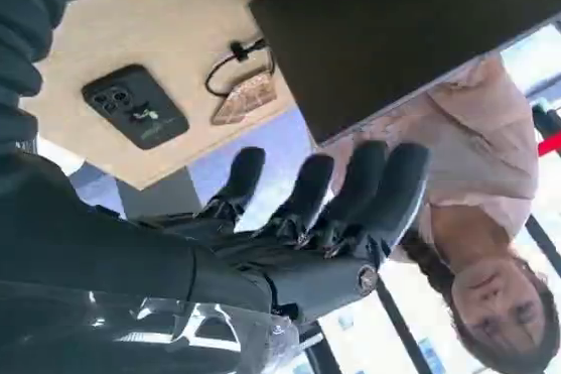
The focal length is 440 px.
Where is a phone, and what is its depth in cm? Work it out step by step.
Location: (133, 106)
Opposite edges: (113, 126), (161, 87)
Apparent span = √((161 − 113)² + (126 − 87)²) = 62 px
Real span ≈ 7.8 cm
Distance from the camera = focal length × real span ÷ apparent span = 440 × 7.8 ÷ 62 = 55.4 cm
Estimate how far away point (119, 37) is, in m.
0.452
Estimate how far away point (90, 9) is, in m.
0.409
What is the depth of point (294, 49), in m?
0.394
